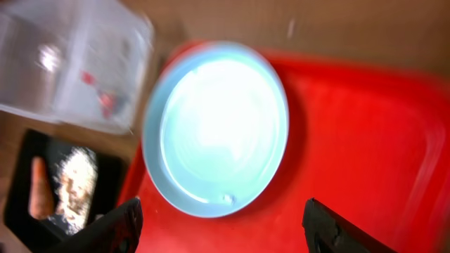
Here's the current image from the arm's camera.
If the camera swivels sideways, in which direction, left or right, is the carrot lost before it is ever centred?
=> Right.
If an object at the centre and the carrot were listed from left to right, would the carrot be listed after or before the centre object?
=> Before.
